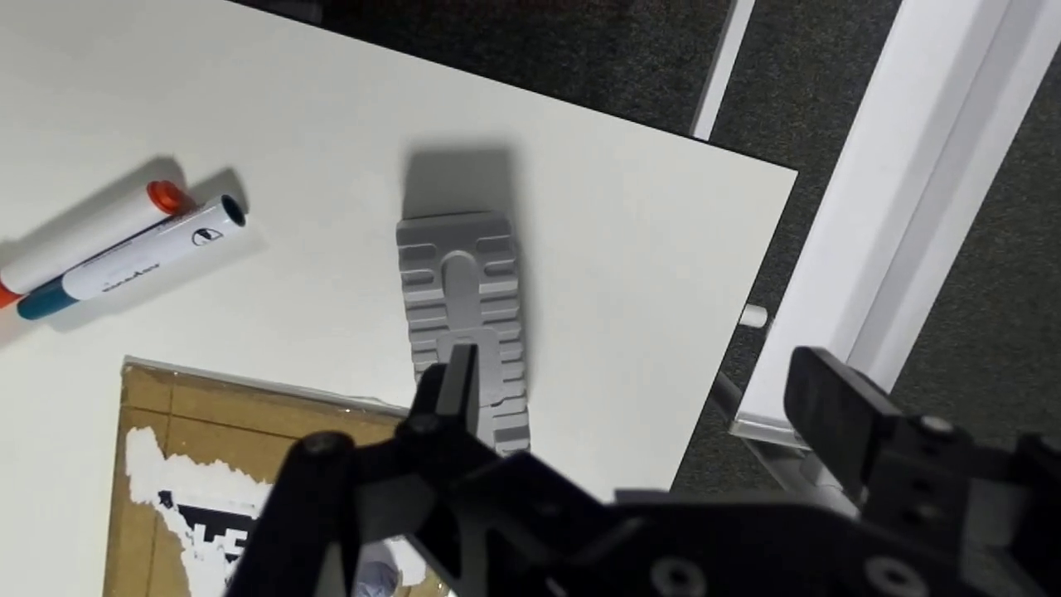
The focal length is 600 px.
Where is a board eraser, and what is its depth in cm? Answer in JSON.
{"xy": [458, 268], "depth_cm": 27.1}
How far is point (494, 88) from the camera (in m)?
0.289
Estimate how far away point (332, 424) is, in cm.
33.4
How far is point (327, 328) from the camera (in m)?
0.319
